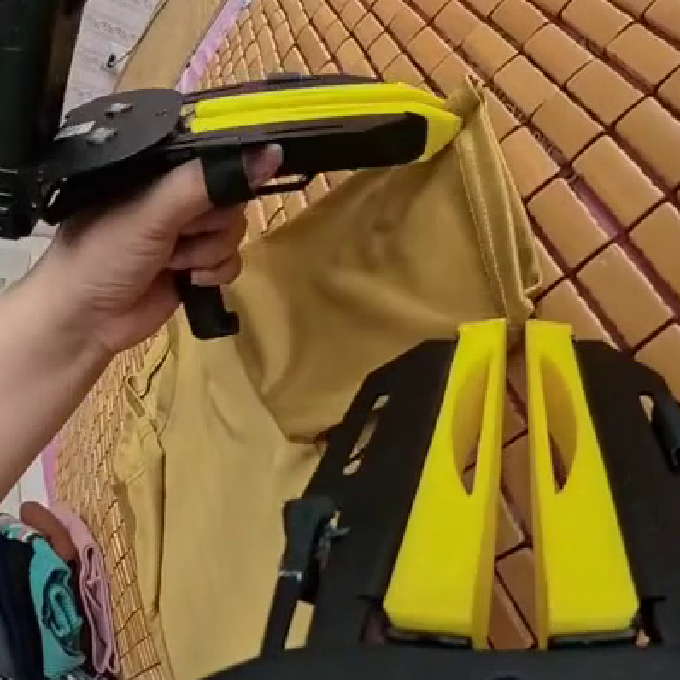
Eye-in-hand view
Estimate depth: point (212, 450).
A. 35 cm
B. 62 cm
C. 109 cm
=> A
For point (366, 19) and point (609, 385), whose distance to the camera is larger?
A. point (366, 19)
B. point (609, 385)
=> A
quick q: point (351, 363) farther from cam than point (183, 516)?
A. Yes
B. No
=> B
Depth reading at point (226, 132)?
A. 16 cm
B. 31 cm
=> A
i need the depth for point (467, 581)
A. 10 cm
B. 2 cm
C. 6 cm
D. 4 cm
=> C
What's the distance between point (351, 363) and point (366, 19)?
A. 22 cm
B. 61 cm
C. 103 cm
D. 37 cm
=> A
